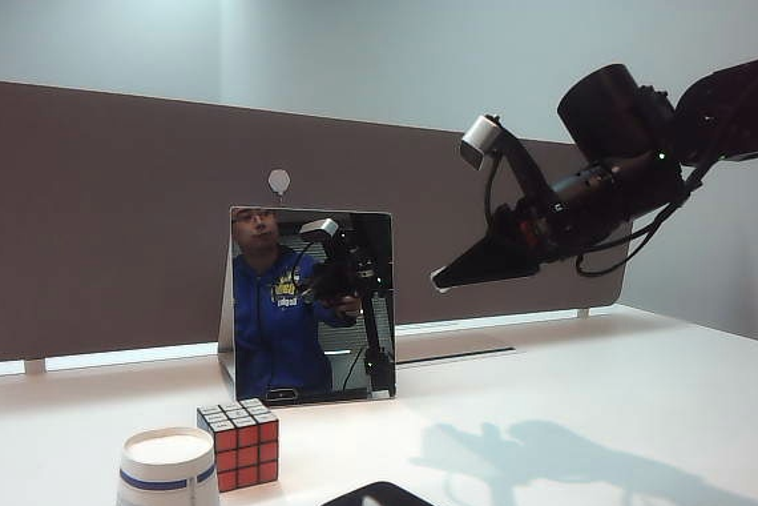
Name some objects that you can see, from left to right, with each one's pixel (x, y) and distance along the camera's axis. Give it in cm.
1. red Rubik's cube: [245, 433], 51.1 cm
2. rectangular mirror: [307, 306], 71.2 cm

